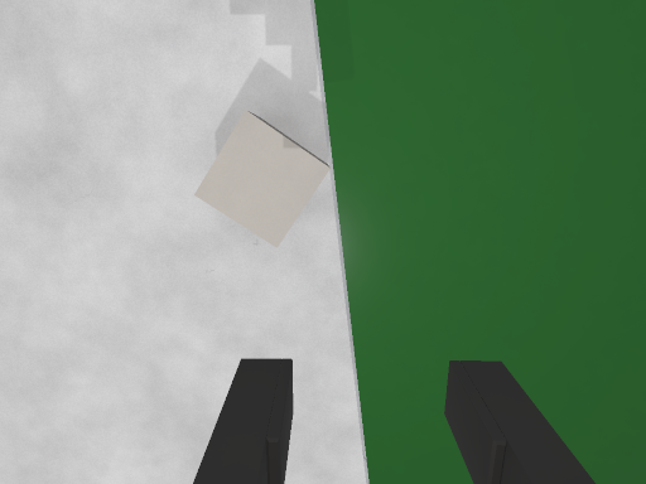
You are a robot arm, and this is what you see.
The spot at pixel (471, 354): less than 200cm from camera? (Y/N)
Y.

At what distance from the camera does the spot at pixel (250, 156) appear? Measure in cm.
16.5cm.

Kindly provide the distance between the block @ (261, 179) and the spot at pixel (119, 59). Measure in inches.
4.0in.

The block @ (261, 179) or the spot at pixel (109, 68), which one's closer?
The block @ (261, 179).

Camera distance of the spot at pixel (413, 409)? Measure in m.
1.320m.

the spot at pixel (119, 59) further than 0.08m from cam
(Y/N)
Y.

